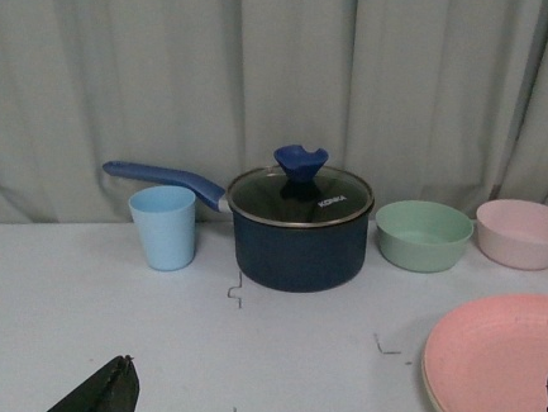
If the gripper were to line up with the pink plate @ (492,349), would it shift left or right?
For the pink plate, it's right.
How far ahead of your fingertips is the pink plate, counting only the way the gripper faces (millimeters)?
Estimated 294 mm.
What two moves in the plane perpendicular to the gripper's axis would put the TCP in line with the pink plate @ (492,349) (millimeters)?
You'd move 190 mm to the right and 249 mm down.
